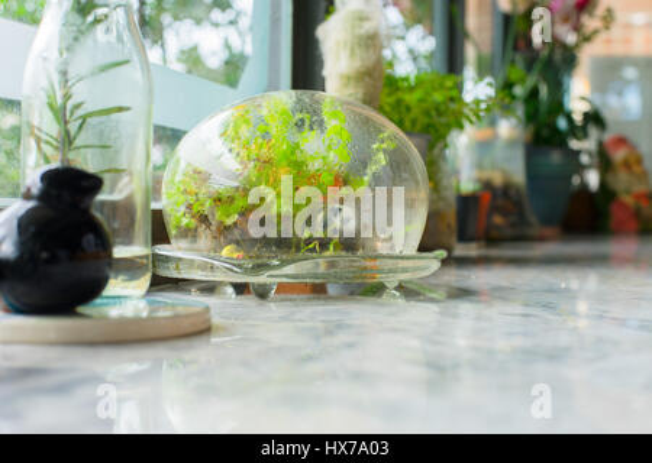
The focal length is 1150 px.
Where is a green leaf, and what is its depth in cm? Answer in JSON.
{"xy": [105, 112], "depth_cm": 68.2}
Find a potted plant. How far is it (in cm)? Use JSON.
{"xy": [432, 136], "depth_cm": 119.5}
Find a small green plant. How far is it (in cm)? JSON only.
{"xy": [265, 165], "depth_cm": 78.4}
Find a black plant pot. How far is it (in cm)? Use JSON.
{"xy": [551, 181], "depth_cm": 204.2}
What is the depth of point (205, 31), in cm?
101.9
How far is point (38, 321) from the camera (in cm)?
59.6
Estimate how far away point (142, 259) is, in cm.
69.5
